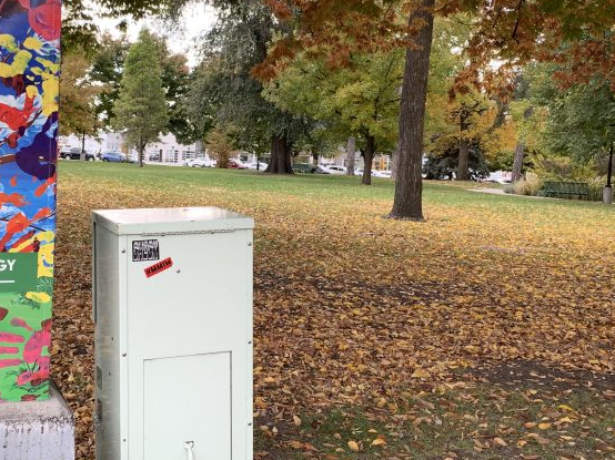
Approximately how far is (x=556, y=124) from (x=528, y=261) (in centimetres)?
1898

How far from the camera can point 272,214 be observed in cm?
1732

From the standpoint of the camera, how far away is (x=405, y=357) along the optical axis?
20.9 feet

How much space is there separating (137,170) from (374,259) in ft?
105

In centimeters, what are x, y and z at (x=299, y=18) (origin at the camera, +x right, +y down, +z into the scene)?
(-12, -277, 955)

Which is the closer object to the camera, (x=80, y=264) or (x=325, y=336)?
(x=325, y=336)

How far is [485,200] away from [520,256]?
1692 cm

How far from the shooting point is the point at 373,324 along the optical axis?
7.38 metres

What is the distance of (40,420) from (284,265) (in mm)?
7426

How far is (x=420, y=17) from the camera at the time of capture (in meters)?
10.1

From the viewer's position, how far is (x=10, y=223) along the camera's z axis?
274 centimetres

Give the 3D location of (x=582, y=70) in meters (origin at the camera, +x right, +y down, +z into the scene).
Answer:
(3.92, -2.32, 11.10)

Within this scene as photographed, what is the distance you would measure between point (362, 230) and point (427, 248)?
239 cm

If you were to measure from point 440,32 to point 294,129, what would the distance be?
12.8m

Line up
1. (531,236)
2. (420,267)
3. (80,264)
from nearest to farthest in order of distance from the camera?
1. (80,264)
2. (420,267)
3. (531,236)

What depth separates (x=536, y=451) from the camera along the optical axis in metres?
4.61

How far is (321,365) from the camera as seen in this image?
5.98 m

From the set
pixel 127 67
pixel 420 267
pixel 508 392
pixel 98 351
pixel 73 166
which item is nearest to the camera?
pixel 98 351

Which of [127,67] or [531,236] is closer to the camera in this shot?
[531,236]

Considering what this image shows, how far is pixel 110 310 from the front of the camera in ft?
9.95

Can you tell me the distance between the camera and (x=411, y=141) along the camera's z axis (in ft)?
55.9

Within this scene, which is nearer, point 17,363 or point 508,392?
point 17,363

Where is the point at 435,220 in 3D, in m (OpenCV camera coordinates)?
(3.03, -0.25, 18.18)
